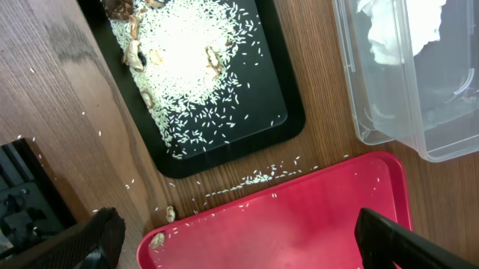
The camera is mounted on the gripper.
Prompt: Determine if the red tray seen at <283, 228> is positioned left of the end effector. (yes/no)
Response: No.

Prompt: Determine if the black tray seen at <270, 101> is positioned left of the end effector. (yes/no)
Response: No.

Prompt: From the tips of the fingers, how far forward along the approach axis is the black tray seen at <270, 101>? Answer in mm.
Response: 235 mm.

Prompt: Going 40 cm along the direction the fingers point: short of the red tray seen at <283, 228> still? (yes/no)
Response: No.

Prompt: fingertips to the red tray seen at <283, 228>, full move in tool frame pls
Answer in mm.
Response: Right 67 mm, down 220 mm and forward 201 mm.

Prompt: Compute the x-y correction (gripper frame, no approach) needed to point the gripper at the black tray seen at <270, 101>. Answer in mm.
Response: Right 40 mm and down 28 mm.

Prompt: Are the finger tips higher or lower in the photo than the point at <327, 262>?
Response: Higher.

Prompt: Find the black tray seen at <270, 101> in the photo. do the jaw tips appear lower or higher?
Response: Lower.

